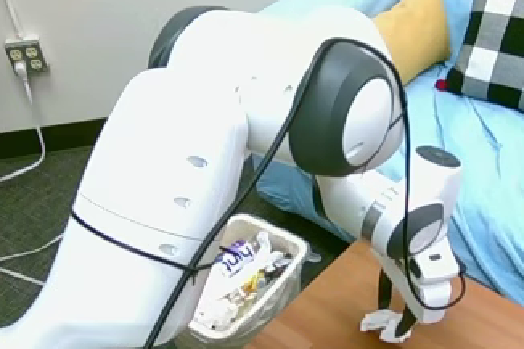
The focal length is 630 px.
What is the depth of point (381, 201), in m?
0.844
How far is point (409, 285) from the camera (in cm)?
99.3
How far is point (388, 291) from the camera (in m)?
1.102
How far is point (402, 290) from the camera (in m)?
1.015
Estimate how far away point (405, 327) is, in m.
1.047
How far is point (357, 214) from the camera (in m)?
0.859
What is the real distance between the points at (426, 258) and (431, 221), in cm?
10.8
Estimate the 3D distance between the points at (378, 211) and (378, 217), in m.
0.009
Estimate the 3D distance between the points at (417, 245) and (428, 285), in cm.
10.9
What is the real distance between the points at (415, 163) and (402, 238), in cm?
11.6
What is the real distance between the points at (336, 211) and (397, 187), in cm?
9.1
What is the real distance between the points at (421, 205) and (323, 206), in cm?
14.0
